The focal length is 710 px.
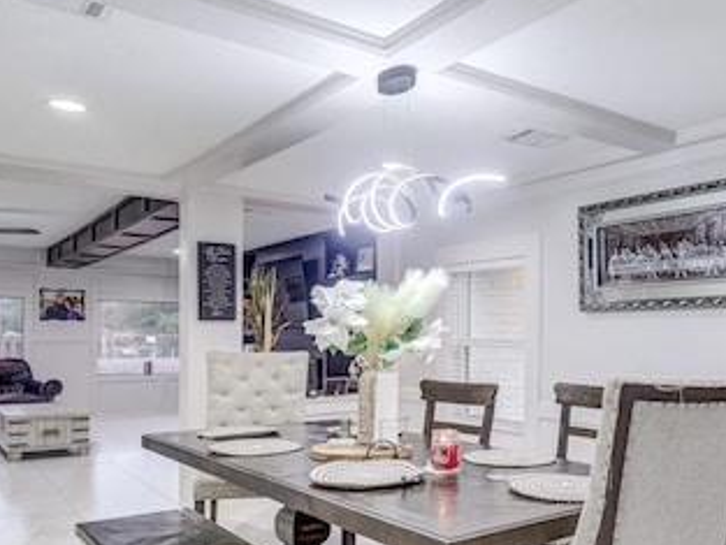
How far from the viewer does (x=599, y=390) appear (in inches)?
106

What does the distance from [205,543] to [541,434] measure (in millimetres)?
2435

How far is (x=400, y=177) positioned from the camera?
304cm

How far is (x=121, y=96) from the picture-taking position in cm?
363

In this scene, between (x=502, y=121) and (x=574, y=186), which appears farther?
(x=574, y=186)

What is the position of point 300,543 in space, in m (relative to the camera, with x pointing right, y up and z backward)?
(-0.28, -1.26, -3.28)

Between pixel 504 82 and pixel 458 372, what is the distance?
9.32 ft

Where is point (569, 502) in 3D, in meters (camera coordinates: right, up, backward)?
(0.58, -0.65, -1.88)

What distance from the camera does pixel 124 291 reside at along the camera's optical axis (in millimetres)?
11935

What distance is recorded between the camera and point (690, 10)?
2.26 metres

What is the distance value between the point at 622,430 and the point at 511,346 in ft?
11.5

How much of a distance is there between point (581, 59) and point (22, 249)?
10150 millimetres

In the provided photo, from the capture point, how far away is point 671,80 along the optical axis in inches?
112

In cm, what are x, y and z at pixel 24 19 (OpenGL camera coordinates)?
(-112, 85, -284)

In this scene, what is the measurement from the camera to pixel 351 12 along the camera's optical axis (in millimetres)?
2497

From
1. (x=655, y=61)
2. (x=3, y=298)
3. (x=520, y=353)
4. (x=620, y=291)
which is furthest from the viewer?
(x=3, y=298)

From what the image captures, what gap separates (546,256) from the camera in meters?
4.53

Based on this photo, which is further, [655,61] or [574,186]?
[574,186]

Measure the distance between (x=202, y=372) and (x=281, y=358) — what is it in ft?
3.76

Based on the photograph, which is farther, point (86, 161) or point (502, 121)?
point (86, 161)

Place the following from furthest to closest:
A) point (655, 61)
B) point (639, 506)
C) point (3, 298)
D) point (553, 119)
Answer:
point (3, 298) → point (553, 119) → point (655, 61) → point (639, 506)

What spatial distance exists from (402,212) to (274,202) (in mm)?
2746

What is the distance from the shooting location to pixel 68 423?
7.87 meters
